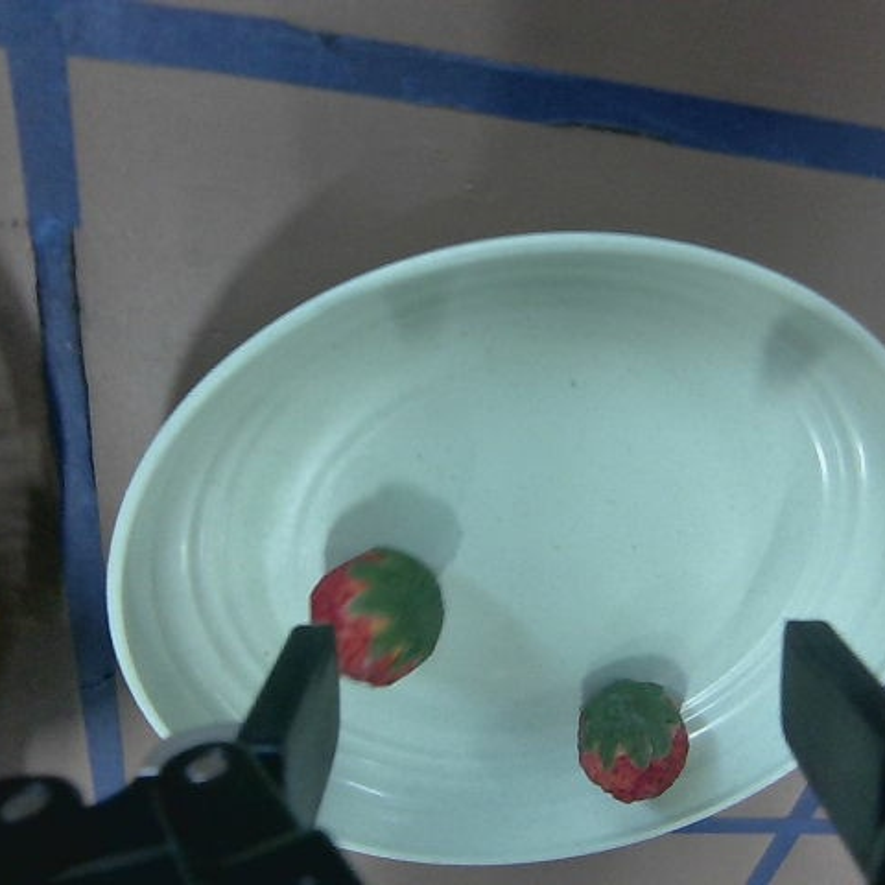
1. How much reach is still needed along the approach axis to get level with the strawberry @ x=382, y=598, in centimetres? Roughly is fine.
4
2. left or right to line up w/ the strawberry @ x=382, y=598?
left
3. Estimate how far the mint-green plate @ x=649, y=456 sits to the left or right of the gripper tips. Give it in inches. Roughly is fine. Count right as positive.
1
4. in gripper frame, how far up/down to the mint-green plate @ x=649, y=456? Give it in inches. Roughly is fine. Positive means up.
1
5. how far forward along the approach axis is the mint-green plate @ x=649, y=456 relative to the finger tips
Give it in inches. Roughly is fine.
2
